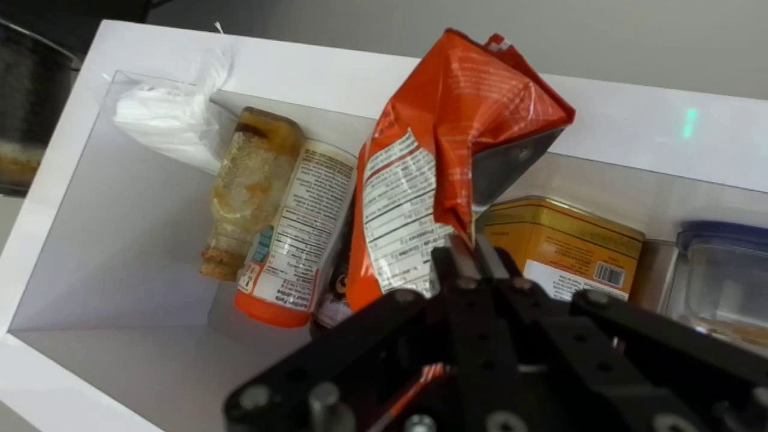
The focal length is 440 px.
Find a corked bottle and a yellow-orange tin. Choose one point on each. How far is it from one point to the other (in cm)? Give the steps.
Corked bottle: at (267, 140), depth ≈ 30.5 cm
Yellow-orange tin: at (574, 251), depth ≈ 29.1 cm
Offset in the image plane ≈ 22.0 cm
Depth offset = 30.5 − 29.1 = 1.4 cm
Distance = √(offset in the image plane² + depth offset²) = √(22.0² + 1.4²) = 22.0 cm
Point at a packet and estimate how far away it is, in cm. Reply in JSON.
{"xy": [473, 104], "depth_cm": 16.1}
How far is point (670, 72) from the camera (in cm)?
40.5
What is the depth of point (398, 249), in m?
0.18
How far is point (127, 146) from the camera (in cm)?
36.4
